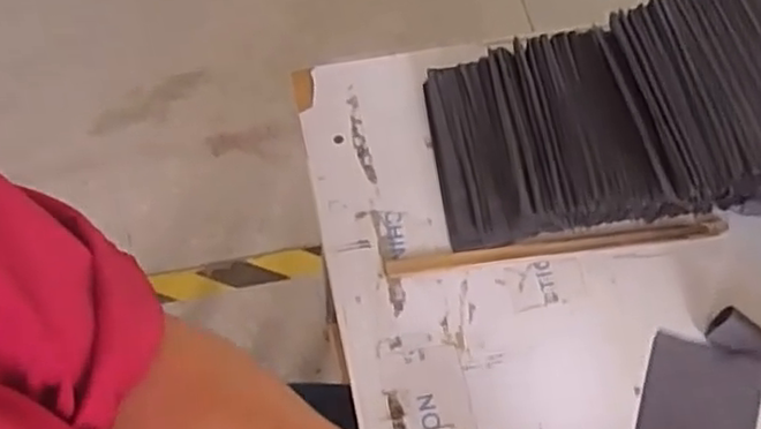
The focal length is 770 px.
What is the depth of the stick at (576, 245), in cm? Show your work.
Opposite edges: (384, 270), (728, 225)
True size ~ 26.7 cm
Size in pixels = sqrt((728 - 384)**2 + (270 - 225)**2) = 347 px
Distance from the camera = focal length * true size / size in pixels = 770 * 26.7 / 347 = 59.2 cm
